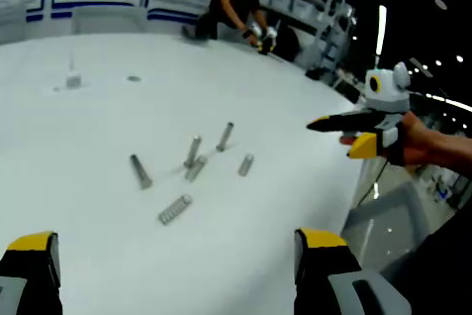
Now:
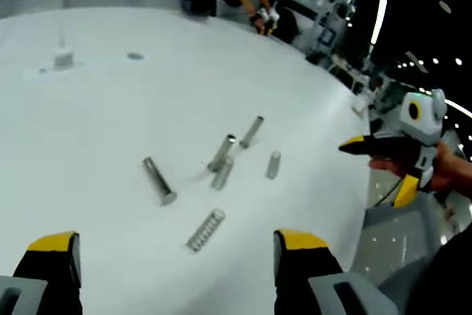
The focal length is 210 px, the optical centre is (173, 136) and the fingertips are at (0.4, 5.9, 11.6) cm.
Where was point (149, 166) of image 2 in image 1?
[133, 161]
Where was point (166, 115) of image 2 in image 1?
[154, 124]
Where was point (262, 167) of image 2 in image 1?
[235, 166]
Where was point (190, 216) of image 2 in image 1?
[163, 198]
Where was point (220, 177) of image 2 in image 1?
[192, 172]
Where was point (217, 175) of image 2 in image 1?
[190, 170]
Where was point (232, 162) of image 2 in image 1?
[205, 161]
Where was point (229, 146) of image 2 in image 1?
[197, 144]
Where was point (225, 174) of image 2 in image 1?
[197, 170]
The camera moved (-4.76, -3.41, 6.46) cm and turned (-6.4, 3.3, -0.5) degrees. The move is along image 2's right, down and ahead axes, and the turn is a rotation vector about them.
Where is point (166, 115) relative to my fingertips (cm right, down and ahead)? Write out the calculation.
Match in image 1: (154, 124)
Lens distortion: small
Without the rotation = (154, 124) rotated by (6.4, -3.3, 0.5) degrees = (142, 100)
Disparity in x = 142 - 166 = -24 px
Pixels from centre = 142 - 173 = -31 px
Depth = (focal length * move right - pixels from centre * move ahead) / disparity = (210 * (-4.76) - (-31) * 6.46) / (-24) = (-999.6 - (-200.26)) / (-24) = -799.34 / (-24) = 33.3 cm
Right of the camera = (x - centre x) * depth / focal length = (166 - 173) * 33.3 / 210 = -1.1 cm
Down from the camera = (y - centre y) * depth / focal length = (115 - 136) * 33.3 / 210 = -3.3 cm
From the fingertips = (right, down, depth) - fingertips = (-1.1, -3.3, 33.3) - (0.4, 5.9, 11.6) = (-1.5, -9.2, 21.7) cm
Would closing now pinch that exact spot? no
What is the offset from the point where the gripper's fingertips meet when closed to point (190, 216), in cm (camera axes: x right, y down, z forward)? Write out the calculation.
Match in image 1: (163, 198)
Lens distortion: small
Without the rotation = (163, 198) rotated by (6.4, -3.3, 0.5) degrees = (151, 173)
Disparity in y = 173 - 216 = -43 px
Pixels from centre = 173 - 136 = 37 px
Depth = (focal length * move down - pixels from centre * move ahead) / disparity = (210 * (-3.41) - 37 * 6.46) / (-43) = (-716.1 - 239.02) / (-43) = -955.12 / (-43) = 22.2 cm
Right of the camera ~ 1.9 cm
Down from the camera ~ 8.8 cm
From the fingertips = (right, down, depth) - fingertips = (1.9, 8.8, 22.2) - (0.4, 5.9, 11.6) = (1.5, 2.9, 10.6) cm
Would closing now pinch that exact spot? no
